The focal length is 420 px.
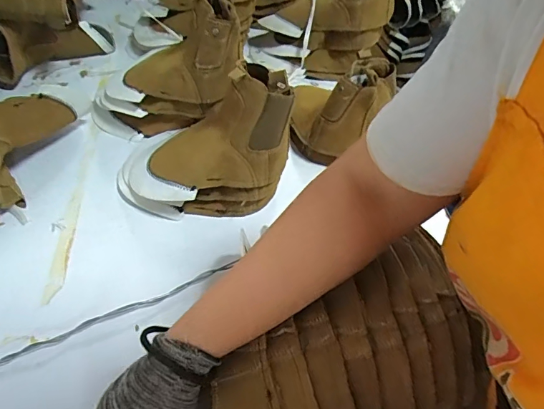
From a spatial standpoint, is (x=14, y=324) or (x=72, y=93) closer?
(x=14, y=324)

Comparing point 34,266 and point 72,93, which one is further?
point 72,93

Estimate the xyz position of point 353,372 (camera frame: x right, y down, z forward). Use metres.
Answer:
(0.065, 0.137, 0.356)

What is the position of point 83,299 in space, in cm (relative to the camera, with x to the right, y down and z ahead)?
(-23.6, 11.8, 51.1)

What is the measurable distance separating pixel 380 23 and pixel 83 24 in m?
0.60

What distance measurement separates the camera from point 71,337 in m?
0.47

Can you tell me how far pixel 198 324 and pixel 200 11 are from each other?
47.1 cm

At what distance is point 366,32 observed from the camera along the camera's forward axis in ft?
2.81

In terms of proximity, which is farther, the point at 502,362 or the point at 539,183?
the point at 502,362

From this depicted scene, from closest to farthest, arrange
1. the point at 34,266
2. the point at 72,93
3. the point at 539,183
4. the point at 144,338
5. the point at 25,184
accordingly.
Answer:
1. the point at 539,183
2. the point at 144,338
3. the point at 34,266
4. the point at 25,184
5. the point at 72,93

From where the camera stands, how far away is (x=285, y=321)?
372 millimetres

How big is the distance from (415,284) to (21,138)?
57.6 centimetres

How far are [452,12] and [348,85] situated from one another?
3.263ft

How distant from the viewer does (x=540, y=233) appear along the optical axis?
0.21 meters

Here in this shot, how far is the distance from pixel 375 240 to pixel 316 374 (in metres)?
0.12

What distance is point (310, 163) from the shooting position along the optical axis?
2.367 ft

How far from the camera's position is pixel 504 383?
295mm

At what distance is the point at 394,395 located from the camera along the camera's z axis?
1.188 feet

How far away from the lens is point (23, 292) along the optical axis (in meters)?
0.51

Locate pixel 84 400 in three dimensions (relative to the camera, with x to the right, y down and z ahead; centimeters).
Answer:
(-20.6, 21.4, 45.2)

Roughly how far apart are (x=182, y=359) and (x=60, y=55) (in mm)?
744

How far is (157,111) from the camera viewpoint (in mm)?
677

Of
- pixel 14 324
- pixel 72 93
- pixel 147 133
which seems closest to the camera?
pixel 14 324
